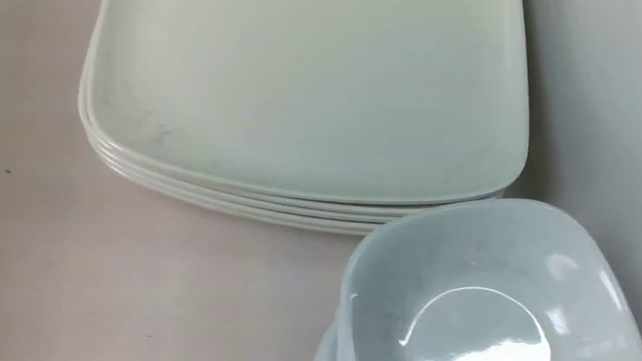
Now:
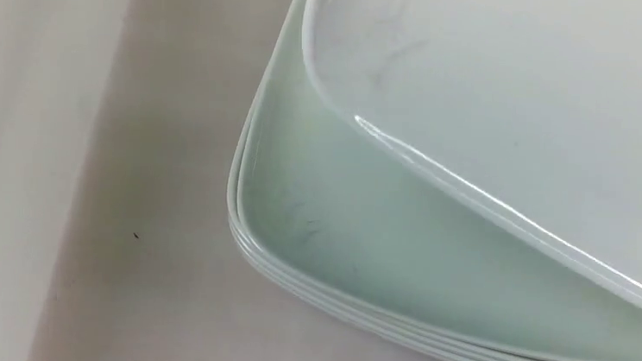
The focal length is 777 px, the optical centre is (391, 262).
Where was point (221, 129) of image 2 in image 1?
[75, 70]
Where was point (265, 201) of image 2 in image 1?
[116, 110]
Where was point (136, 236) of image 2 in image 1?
[9, 171]
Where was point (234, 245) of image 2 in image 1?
[102, 166]
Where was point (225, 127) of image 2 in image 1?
[78, 68]
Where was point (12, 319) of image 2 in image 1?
out of view
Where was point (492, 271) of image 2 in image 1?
[336, 141]
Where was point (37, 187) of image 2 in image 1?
out of view
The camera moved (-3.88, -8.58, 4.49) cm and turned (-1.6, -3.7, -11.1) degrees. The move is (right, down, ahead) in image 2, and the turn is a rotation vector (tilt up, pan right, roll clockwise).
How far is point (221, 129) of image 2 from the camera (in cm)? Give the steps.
Match in image 1: (75, 70)
Lens distortion: small
Without the rotation = (75, 70) rotated by (1.6, 3.7, 11.1) degrees = (173, 0)
Disparity in y = 0 - 129 = -129 px
Pixels from centre = 0 - 262 = -262 px
Depth = (focal length · move down - pixels from centre · move ahead) / disparity = (777 · (-8.58) - (-262) · 4.49) / (-129) = (-6666.66 - (-1176.38)) / (-129) = -5490.28 / (-129) = 42.6 cm
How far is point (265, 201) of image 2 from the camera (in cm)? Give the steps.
Match in image 1: (116, 110)
Lens distortion: small
Without the rotation = (116, 110) rotated by (1.6, 3.7, 11.1) degrees = (205, 46)
Disparity in y = 46 - 201 = -155 px
Pixels from centre = 46 - 262 = -216 px
Depth = (focal length · move down - pixels from centre · move ahead) / disparity = (777 · (-8.58) - (-216) · 4.49) / (-155) = (-6666.66 - (-969.84)) / (-155) = -5696.82 / (-155) = 36.8 cm
